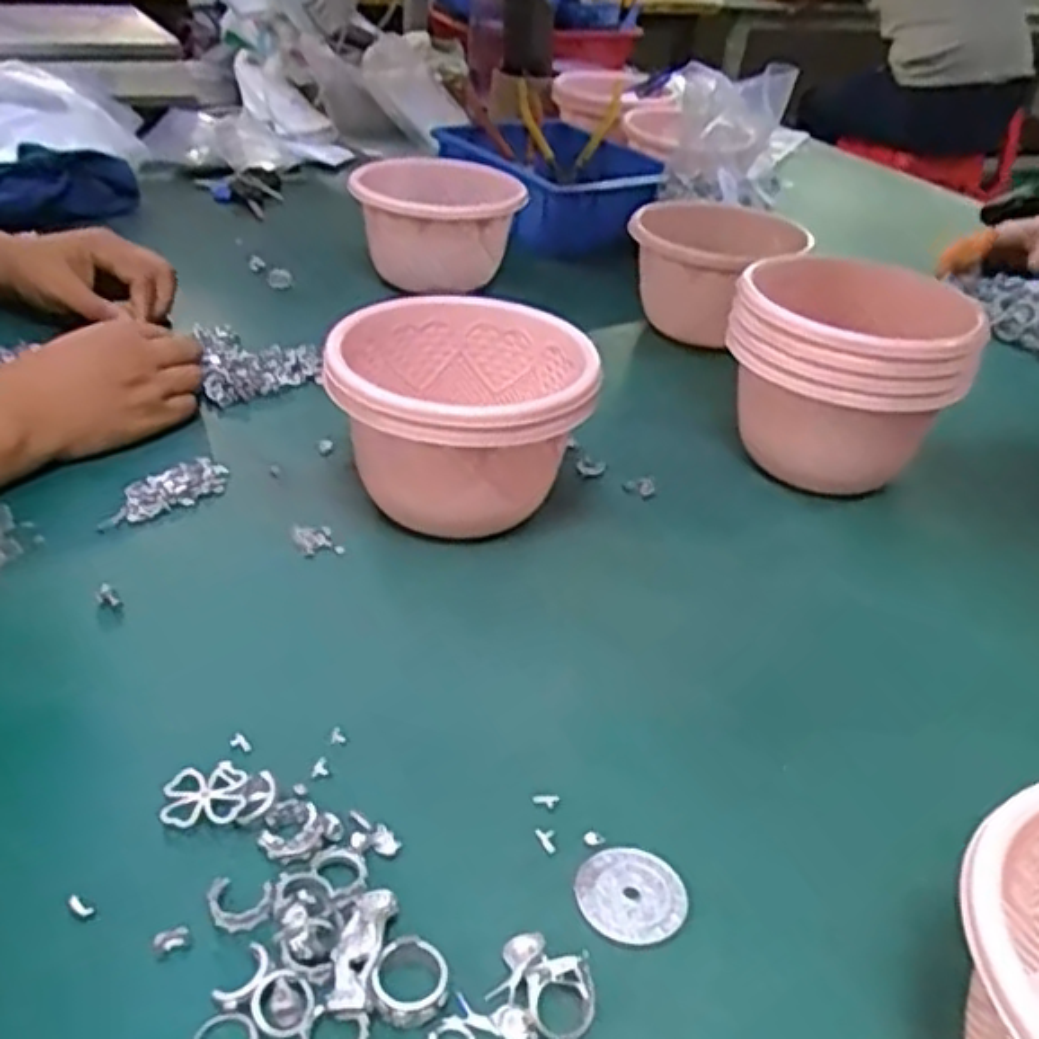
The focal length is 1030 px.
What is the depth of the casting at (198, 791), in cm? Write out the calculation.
Edges: (163, 795), (247, 795)
Physical size: about 3.5 cm
Size in the image = 247 - 163 = 84 px
Depth = focal length * physical size / size in the image = 1030 * 3.5 / 84 = 42.9 cm
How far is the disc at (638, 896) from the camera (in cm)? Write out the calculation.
Edges: (574, 896), (689, 897)
Physical size: about 4.5 cm
Size in the image = sqrt((689 - 574)^2 + (897 - 896)^2) = 115 px
Depth = focal length * physical size / size in the image = 1030 * 4.5 / 115 = 40.3 cm
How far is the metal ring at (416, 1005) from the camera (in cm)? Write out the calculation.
Edges: (409, 935), (409, 1029)
Physical size: about 3.2 cm
Size in the image = 1029 - 935 = 94 px
Depth = focal length * physical size / size in the image = 1030 * 3.2 / 94 = 35.1 cm
